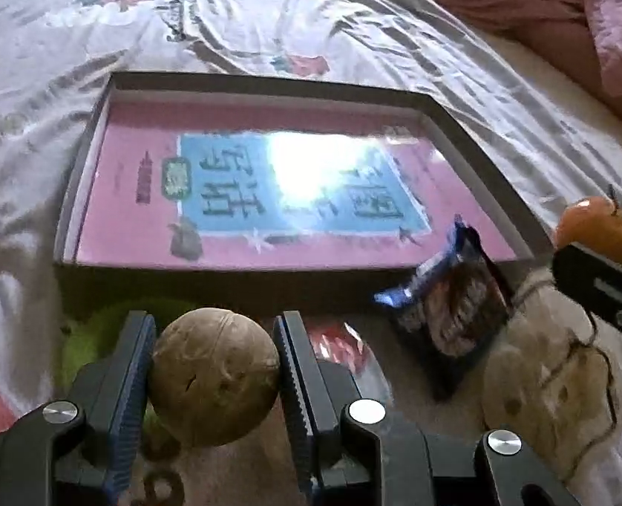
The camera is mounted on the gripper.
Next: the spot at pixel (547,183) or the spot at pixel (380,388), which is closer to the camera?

spot at pixel (380,388)

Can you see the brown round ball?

Yes

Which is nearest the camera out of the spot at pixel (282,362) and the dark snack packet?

spot at pixel (282,362)

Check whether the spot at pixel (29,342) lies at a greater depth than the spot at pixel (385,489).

Yes

